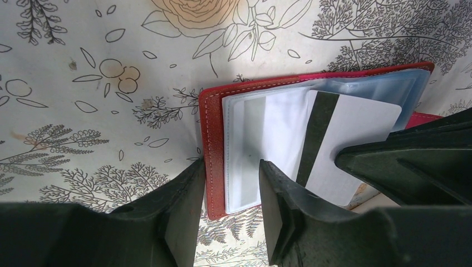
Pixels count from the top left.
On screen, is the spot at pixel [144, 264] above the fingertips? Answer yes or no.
No.
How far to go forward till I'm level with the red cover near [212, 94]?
Depth-wise, along the approach, the red cover near [212, 94] lies in front of the fingers by 1.1 centimeters.
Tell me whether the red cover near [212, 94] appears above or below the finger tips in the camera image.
The red cover near [212, 94] appears above the finger tips in the camera image.
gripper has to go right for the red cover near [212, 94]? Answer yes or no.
No
